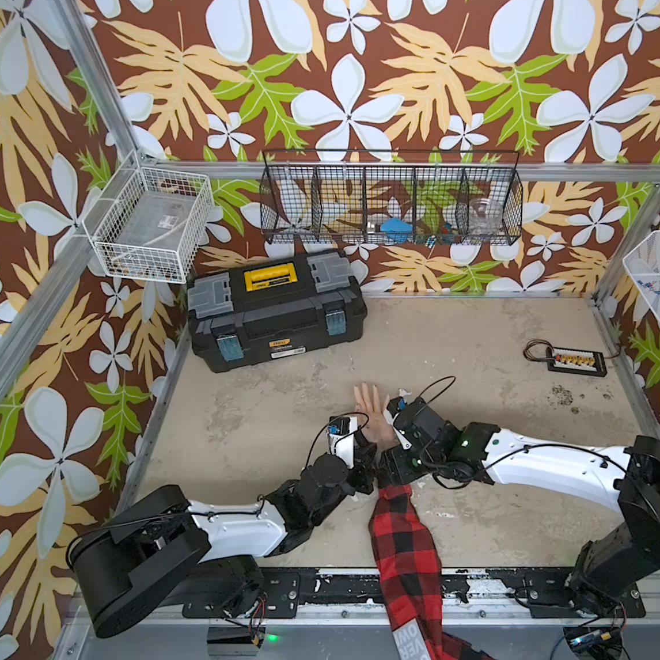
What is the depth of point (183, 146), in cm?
92.0
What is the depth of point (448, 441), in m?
0.661
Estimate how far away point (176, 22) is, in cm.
74.8
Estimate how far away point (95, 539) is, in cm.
45.0
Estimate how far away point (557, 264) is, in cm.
119.0
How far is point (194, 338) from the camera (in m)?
0.964
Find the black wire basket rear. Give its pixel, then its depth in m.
(327, 197), 0.995 m
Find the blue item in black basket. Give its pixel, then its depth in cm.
(398, 231), 95.8 cm
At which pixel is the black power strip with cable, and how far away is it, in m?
(577, 361), 1.070 m
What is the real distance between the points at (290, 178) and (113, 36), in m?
0.388
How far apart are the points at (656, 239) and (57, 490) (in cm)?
135.9
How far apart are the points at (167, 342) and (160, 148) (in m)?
0.475
